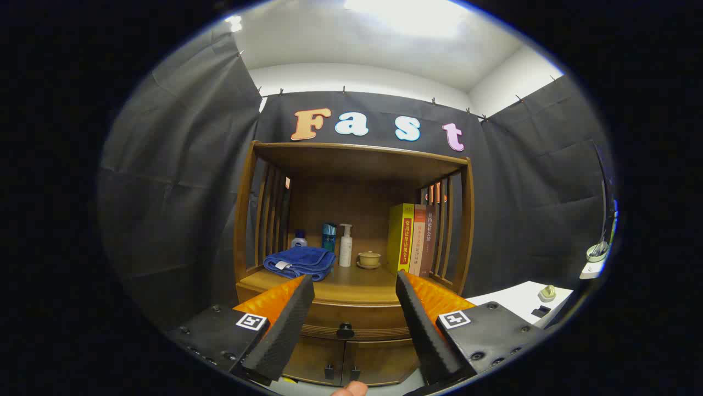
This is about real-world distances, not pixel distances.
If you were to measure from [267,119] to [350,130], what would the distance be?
0.760 meters

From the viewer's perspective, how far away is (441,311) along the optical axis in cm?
7.7

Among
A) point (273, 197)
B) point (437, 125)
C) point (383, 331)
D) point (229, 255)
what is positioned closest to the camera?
point (383, 331)

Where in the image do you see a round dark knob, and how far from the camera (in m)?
(344, 330), 0.318 m

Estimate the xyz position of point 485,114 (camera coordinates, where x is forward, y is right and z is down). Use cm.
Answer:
(136.6, 145.1, -117.4)

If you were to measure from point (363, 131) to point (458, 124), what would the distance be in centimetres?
89.2

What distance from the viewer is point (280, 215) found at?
64.2 centimetres

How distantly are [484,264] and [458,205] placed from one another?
0.615 meters

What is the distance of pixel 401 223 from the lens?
0.568m

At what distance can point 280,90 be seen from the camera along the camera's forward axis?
1.336m

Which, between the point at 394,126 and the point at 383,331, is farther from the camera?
the point at 394,126

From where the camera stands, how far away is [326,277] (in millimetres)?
509

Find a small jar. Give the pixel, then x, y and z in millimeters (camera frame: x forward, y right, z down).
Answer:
[299, 238], at (666, -220, 150)

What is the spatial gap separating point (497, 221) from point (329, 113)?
1662 millimetres

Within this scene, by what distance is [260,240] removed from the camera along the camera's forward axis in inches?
20.02

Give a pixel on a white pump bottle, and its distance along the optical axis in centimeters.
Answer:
[345,245], 67.4 centimeters

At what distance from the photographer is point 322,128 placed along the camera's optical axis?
48.29 inches

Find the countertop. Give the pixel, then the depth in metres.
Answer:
[357,278], 0.526 metres

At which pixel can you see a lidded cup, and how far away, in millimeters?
(369,258), 634 millimeters

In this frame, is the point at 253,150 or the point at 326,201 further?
the point at 326,201

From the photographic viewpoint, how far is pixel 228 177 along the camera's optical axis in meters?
0.945

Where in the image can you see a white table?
[527, 302]

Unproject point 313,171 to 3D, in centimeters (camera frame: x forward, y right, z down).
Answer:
(62.4, -15.4, -13.7)
